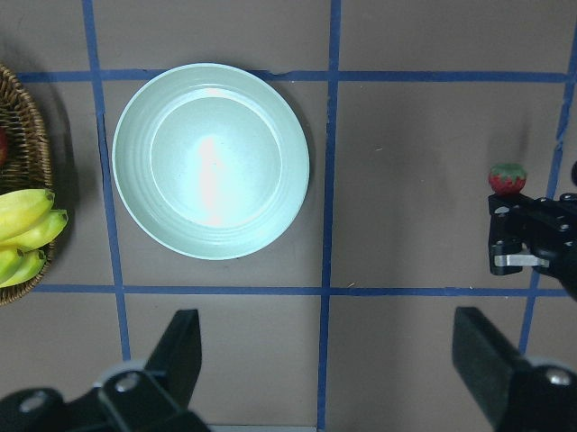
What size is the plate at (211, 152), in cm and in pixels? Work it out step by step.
Actual size ≈ 19.7 cm
Edge pixels: (113, 162), (308, 162)
Apparent size = 308 - 113 = 195 px
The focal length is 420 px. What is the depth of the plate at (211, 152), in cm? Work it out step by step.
Distance = focal length · actual size / apparent size = 420 · 19.7 / 195 = 42.4 cm
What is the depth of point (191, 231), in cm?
45.8
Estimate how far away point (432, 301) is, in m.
0.492
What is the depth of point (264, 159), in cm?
44.0
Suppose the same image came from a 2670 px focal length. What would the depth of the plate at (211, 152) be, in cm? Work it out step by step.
Distance = focal length · actual size / apparent size = 2670 · 19.7 / 195 = 269.7 cm
